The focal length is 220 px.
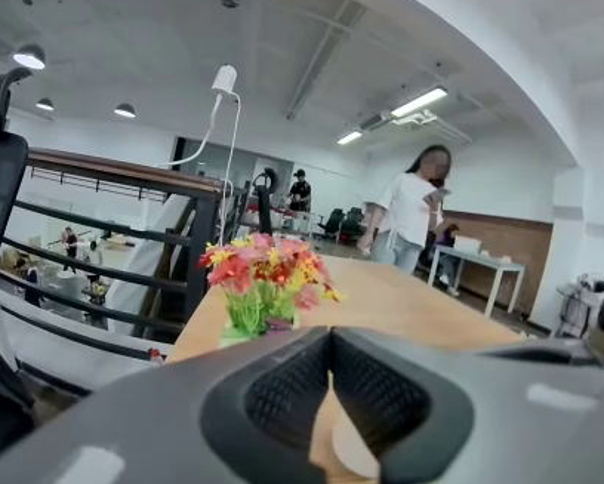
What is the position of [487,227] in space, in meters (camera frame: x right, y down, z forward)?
(2.973, -0.165, 2.904)

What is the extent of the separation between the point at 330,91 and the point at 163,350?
4575mm

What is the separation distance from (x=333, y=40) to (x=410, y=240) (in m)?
2.905

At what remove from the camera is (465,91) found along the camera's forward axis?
2.350 m

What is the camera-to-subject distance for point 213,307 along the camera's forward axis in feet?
1.426

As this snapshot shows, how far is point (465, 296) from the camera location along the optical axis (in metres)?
3.048

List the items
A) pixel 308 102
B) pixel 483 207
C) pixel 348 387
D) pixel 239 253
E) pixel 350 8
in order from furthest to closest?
pixel 308 102 → pixel 483 207 → pixel 350 8 → pixel 239 253 → pixel 348 387

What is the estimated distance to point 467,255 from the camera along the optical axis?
2.667 meters

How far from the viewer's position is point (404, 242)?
1392mm

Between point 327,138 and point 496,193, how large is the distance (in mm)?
3868

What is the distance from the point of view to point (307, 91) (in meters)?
3.663

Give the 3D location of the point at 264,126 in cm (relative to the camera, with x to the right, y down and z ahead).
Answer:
(-92.9, -268.8, 480.0)

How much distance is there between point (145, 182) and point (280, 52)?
3.626 meters

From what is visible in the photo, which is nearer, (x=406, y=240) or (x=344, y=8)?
(x=406, y=240)

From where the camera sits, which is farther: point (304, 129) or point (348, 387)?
point (304, 129)

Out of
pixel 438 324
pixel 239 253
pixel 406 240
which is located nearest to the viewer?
pixel 239 253

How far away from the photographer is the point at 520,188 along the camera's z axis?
2.387m

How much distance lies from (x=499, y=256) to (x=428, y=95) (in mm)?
2641

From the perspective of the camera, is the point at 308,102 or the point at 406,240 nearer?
the point at 406,240

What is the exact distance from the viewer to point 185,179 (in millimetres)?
703

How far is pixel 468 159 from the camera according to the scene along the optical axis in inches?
126.55

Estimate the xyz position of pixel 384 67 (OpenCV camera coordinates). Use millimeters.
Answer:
(1227, -2665, 2660)

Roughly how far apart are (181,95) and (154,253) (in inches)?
139.26
